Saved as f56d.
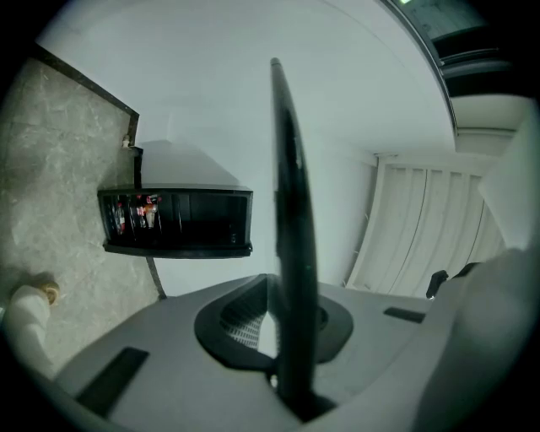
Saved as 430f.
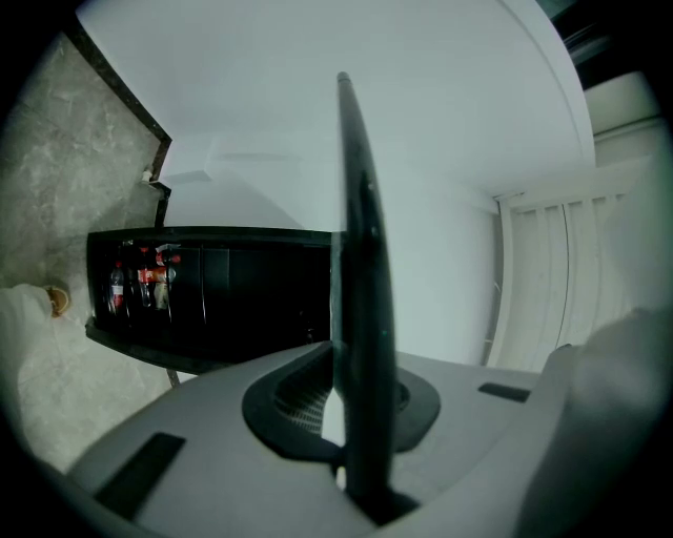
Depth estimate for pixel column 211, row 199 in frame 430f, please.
0.644 metres
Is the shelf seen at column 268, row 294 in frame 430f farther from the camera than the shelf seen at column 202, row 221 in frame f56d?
No
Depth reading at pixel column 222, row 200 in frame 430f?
0.658 metres
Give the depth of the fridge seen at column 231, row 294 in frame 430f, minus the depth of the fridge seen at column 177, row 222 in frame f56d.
-0.264 metres
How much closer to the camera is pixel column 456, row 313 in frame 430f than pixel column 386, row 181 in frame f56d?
0.239 metres
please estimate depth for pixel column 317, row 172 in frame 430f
0.734 metres
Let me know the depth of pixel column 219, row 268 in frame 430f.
0.587 metres
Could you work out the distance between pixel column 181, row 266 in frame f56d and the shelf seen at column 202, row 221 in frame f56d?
0.596 metres
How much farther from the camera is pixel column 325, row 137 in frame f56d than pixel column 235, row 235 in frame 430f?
0.704 metres
